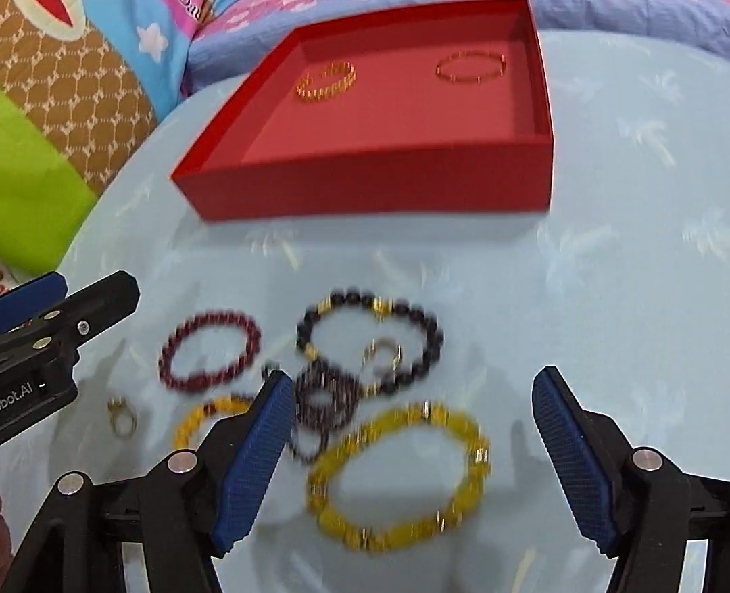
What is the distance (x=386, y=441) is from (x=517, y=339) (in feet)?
0.241

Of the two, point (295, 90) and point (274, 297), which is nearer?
point (274, 297)

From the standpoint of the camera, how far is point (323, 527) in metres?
0.159

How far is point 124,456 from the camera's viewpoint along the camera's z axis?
207mm

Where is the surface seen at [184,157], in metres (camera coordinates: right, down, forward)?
(-0.129, -0.095, 0.265)

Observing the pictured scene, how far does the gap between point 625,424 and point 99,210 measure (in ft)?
1.559

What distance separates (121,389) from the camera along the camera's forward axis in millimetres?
234

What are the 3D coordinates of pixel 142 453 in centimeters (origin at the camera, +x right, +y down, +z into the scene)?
(-12.9, 9.0, 20.5)

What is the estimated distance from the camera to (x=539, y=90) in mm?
221

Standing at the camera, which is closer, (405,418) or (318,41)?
(405,418)

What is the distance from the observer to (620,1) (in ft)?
0.979

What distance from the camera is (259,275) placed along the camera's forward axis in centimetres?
24.8

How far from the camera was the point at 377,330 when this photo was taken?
20.4 centimetres

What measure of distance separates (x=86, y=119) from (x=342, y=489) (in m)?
0.460

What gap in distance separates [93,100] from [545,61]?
1.569ft

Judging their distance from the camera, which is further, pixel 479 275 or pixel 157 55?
pixel 157 55

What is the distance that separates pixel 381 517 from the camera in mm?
155

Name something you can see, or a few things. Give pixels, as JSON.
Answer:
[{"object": "dark purple bracelet", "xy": [326, 398]}]
